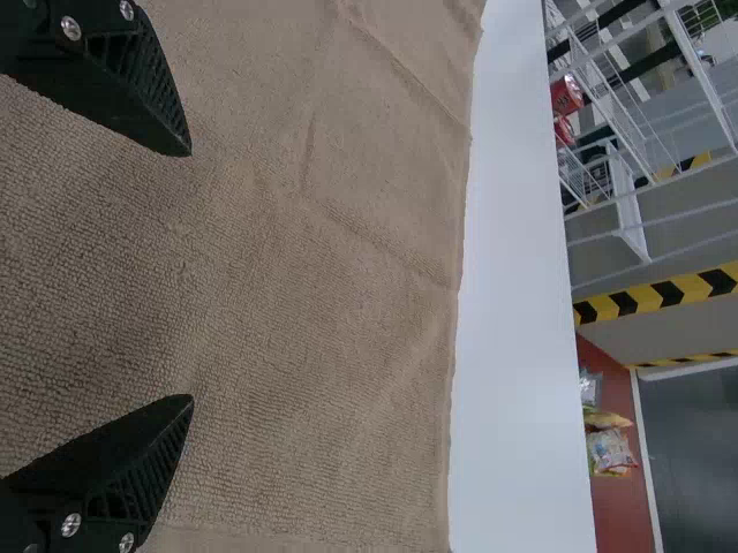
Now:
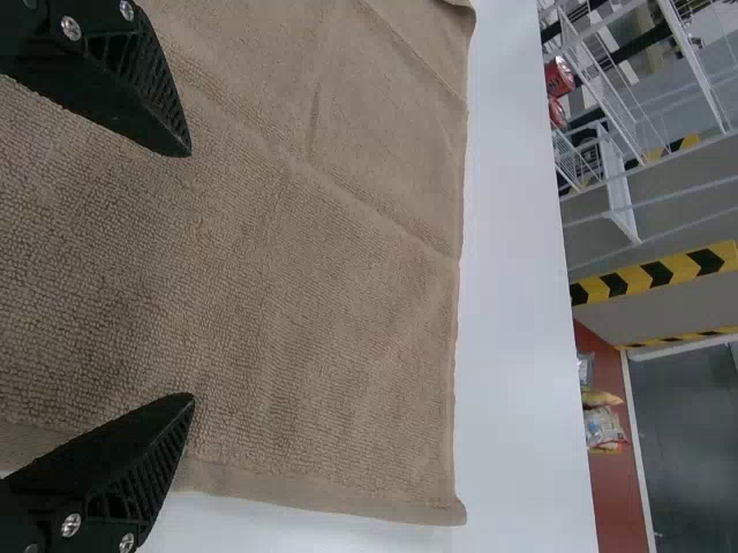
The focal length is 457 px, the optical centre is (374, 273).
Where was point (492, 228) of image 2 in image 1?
[494, 258]
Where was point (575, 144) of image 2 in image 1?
[584, 161]
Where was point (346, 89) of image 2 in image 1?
[343, 119]
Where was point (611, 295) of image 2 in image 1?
[621, 314]
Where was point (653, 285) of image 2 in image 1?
[663, 304]
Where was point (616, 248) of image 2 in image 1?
[626, 266]
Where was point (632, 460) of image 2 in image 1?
[642, 485]
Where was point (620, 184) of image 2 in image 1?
[630, 203]
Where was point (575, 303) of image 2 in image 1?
[584, 322]
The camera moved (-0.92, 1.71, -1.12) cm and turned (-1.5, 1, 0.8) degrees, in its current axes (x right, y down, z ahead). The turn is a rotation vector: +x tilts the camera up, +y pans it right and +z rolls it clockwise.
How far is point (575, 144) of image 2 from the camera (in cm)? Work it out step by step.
Same point in image 1: (584, 161)
Lens distortion: small
With the camera's turn undone = (584, 161) rotated by (1.5, -1, -0.8) degrees = (574, 146)
Disparity in y = 146 − 144 = 2 px, too small to triangulate
Depth ≈ 232.4 cm
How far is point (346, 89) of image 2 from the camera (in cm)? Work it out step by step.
Same point in image 1: (343, 119)
Lens distortion: small
With the camera's turn undone = (343, 119) rotated by (1.5, -1, -0.8) degrees = (332, 106)
Disparity in y = 106 − 89 = 17 px
Pixels from centre = 106 − 273 = -167 px
Depth = (focal length × move down − pixels from centre × move ahead) / disparity = (457 × 1.71 − (-167) × (-1.12)) / 17 = (781.47 − 187.04) / 17 = 594.43 / 17 = 35.0 cm
